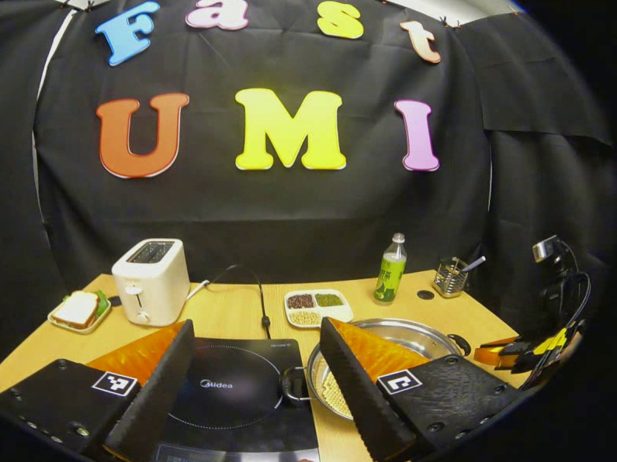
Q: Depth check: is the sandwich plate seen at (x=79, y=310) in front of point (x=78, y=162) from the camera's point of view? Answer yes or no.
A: yes
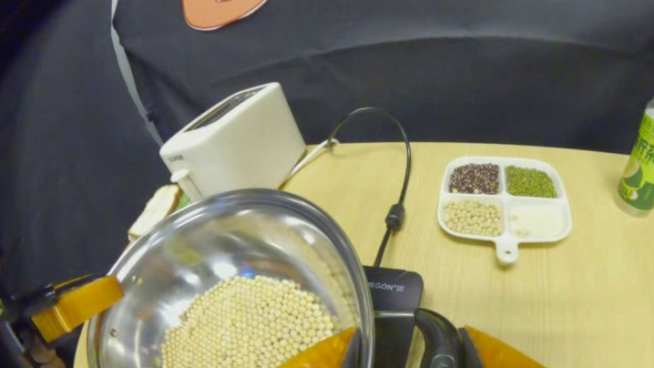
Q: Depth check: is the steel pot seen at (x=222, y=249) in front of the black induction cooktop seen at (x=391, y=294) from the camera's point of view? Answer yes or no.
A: no
